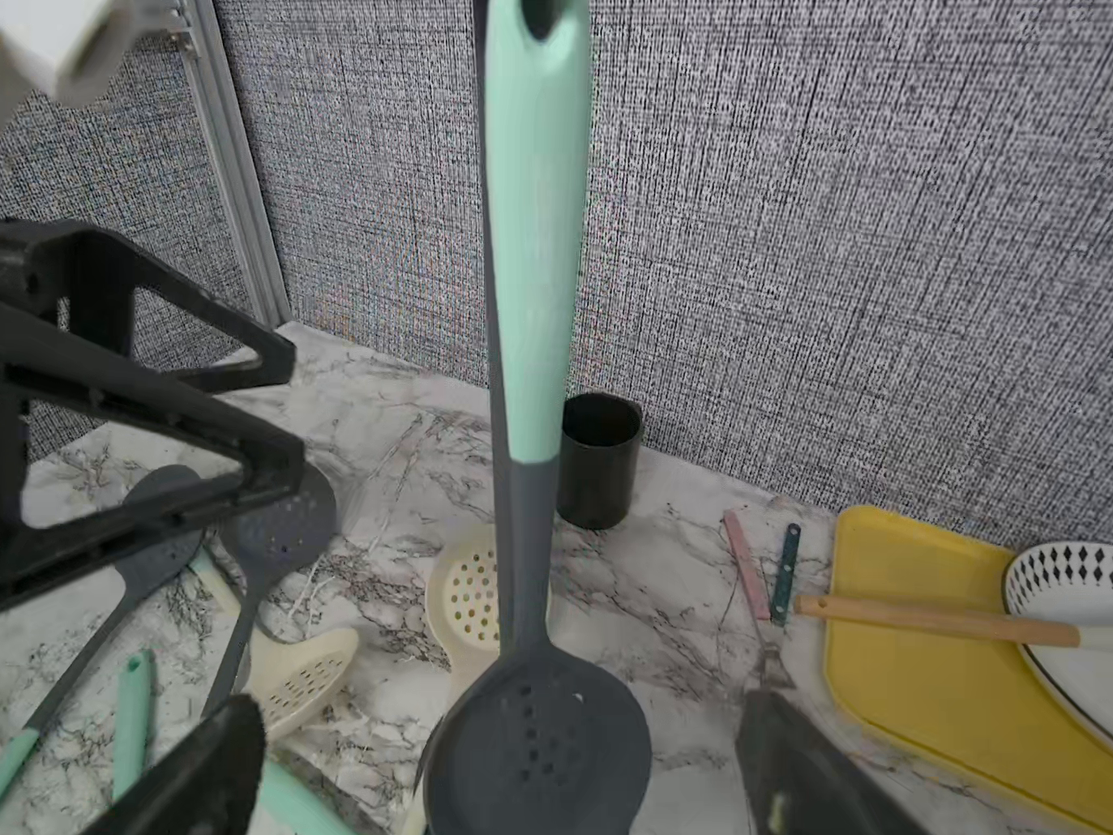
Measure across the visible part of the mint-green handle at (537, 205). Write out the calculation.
Physical span ≈ 2.1 cm
Endpoints: (489, 205), (584, 205)
Span in pixels = 584 - 489 = 95 px
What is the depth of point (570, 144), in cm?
11.3
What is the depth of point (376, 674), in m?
0.431
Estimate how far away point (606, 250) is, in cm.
58.1
